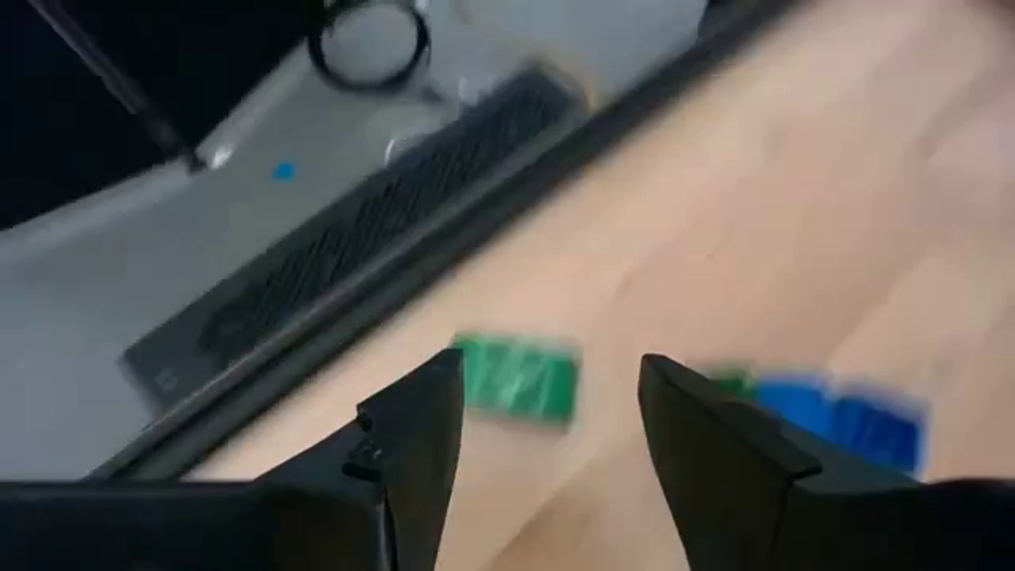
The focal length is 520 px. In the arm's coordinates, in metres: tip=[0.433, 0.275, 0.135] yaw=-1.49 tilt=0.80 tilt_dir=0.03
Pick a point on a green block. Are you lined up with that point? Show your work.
Green block: pixel (519, 370)
Spot straight below the gripper: (518, 460)
Offset right in the image ≈ -0.001 m
Offset up in the image ≈ 0.035 m
Image right, in the arm's axes = (cos(yaw), sin(yaw)) = (cos(-1.49), sin(-1.49)) = (0.081, -0.997)
Image up, in the arm's axes = (-sin(yaw), cos(yaw)) = (0.997, 0.081)
Move = offset right × image right + offset up × image up = -0.001 × (0.081, -0.997) + 0.035 × (0.997, 0.081) = (0.035, 0.004) m
Target = tip + move = (0.433, 0.275) + (0.035, 0.004) = (0.468, 0.279) m
Distance to move = √(0.035² + 0.004²) = 0.035 m
Lined up (within 0.02 m)? 0.035 ≥ 0.02, so no
